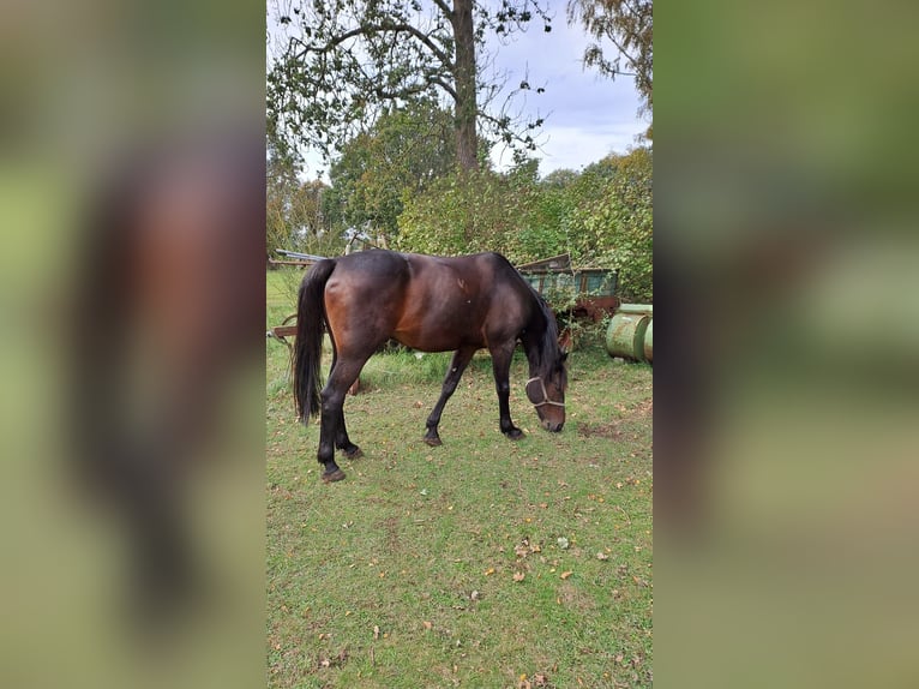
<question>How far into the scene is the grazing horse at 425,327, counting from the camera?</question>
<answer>Roughly 4.04 m</answer>
